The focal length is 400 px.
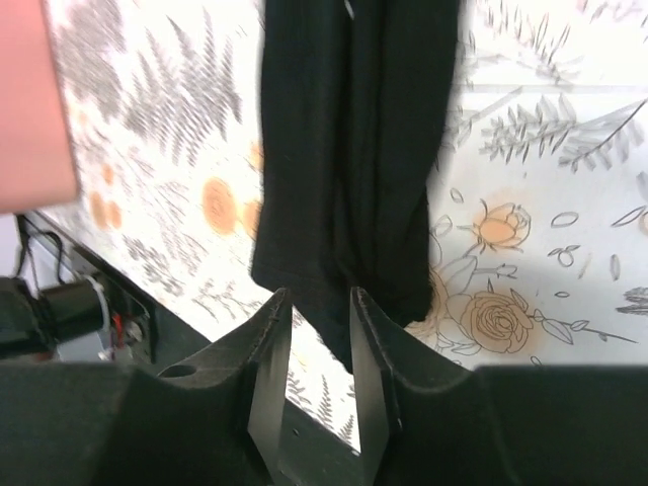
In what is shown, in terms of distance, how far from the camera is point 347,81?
16.5 centimetres

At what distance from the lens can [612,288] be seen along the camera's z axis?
0.435ft

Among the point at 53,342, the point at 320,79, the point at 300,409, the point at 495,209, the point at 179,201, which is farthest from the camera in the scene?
the point at 53,342

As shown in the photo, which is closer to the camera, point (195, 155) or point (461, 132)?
point (461, 132)

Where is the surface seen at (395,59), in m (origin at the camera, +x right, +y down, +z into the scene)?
(0.028, -0.073, 0.154)

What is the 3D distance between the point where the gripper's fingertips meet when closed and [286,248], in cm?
7.6

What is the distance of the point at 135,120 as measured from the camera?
0.319m

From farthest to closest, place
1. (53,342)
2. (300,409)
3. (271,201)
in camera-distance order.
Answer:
(53,342)
(300,409)
(271,201)

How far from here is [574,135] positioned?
130 mm

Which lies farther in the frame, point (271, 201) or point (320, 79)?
point (271, 201)

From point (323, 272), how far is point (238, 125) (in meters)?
0.106

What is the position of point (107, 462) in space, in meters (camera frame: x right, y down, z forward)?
(-0.017, 0.017, 0.031)

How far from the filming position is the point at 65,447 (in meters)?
0.031

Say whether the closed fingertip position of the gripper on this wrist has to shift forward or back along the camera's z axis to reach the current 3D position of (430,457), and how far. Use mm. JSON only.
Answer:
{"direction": "back", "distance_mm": 100}

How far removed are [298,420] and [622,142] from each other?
0.234m

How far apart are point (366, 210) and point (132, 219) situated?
272 mm

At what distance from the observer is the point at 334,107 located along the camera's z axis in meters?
0.173

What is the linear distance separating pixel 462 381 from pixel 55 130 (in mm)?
486

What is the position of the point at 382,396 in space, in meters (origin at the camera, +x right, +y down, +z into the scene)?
(0.010, 0.025, 0.065)

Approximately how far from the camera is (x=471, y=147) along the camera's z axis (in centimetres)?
15.2

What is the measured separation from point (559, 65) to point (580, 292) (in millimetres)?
77

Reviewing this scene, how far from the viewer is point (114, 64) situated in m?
0.320

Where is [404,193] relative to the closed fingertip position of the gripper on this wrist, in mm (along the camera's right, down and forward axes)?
(35, -42, 17)

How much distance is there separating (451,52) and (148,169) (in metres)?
0.260

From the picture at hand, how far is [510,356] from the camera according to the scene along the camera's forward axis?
0.161 m

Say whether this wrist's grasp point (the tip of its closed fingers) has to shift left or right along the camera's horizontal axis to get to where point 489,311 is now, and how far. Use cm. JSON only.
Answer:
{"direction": "right", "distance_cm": 6.9}

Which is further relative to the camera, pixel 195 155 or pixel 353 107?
pixel 195 155
